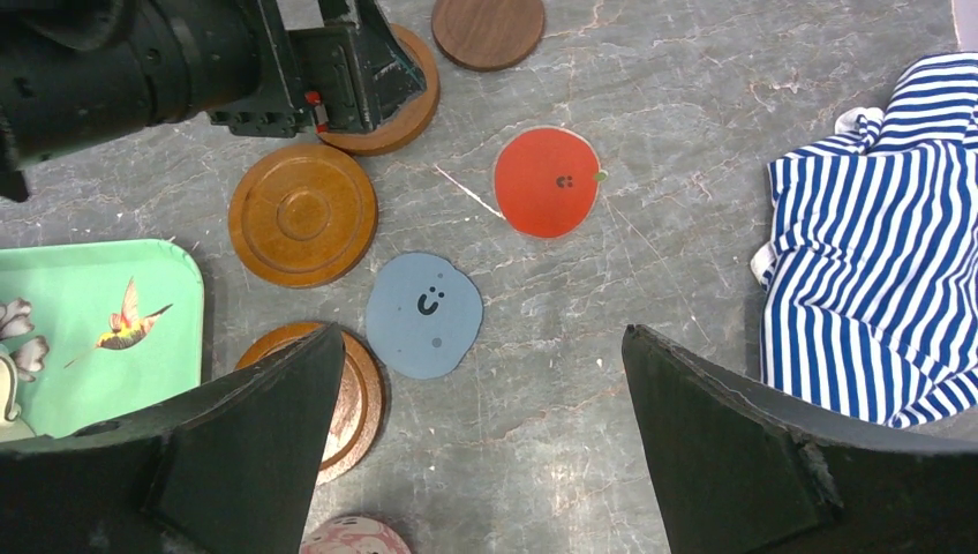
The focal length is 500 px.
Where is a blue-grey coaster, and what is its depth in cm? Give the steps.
Position in the image: (426, 300)
Opposite edges: (402, 373), (443, 260)
Apparent size = sqrt((443 - 402)**2 + (373 - 260)**2) = 120 px
Real size ~ 8.4 cm
Distance = focal length * real size / apparent size = 500 * 8.4 / 120 = 35.0 cm
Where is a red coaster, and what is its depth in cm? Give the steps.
Position in the image: (548, 166)
Opposite edges: (520, 231), (570, 131)
Apparent size = sqrt((570 - 520)**2 + (231 - 131)**2) = 112 px
Real size ~ 8.7 cm
Distance = focal length * real size / apparent size = 500 * 8.7 / 112 = 38.8 cm
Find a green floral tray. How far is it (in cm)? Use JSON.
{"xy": [113, 293], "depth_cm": 36.4}
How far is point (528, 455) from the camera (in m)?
0.333
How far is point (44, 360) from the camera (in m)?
0.356
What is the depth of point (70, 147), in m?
0.181
